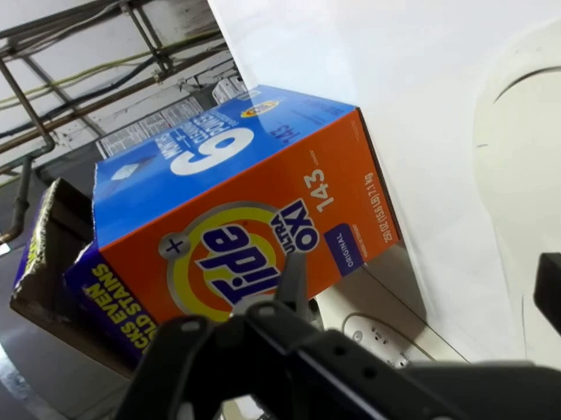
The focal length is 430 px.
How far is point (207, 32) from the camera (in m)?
2.257
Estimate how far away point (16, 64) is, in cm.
183.2
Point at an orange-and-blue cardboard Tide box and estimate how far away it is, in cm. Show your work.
Pixel: (235, 200)
Edge pixels: (70, 292), (373, 150)
Apparent span = √((373 - 70)² + (292 - 150)²) = 335 px
True span ≈ 28.2 cm
Depth = focal length · true span / apparent span = 430 · 28.2 / 335 = 36.2 cm
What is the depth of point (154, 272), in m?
0.353
